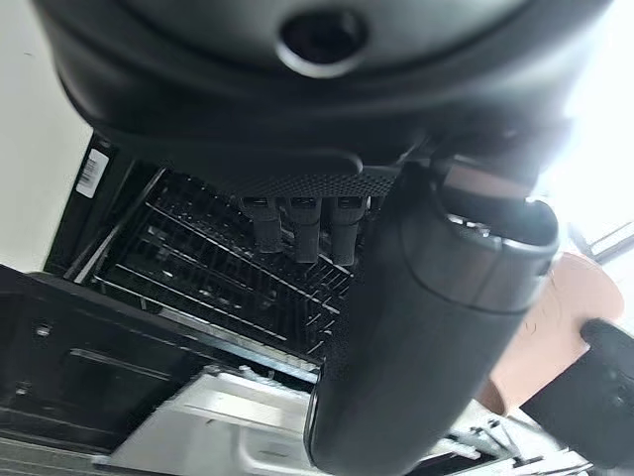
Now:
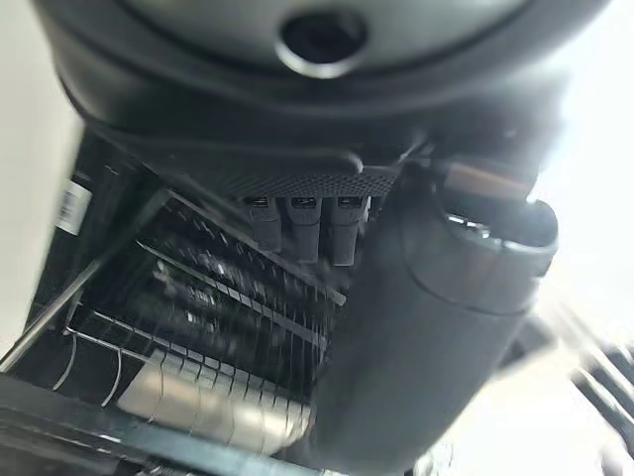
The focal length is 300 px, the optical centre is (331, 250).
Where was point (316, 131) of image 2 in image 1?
on the gripper
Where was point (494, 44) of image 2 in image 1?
on the gripper
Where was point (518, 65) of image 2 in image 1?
on the gripper
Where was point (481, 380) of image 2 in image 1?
on the gripper
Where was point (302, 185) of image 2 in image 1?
on the gripper
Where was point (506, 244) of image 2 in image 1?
on the gripper
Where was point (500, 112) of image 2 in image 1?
on the gripper
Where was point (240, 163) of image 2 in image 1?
on the gripper
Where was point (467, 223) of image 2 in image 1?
on the gripper
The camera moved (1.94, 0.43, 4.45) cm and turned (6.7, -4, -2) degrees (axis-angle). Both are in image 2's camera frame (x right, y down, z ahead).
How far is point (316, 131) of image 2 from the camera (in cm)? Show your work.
Same point in image 1: it moves with the camera, so can't triangulate
Estimated depth ≈ 5.6 cm
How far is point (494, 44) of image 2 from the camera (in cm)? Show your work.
Same point in image 1: it moves with the camera, so can't triangulate
Estimated depth ≈ 4.3 cm
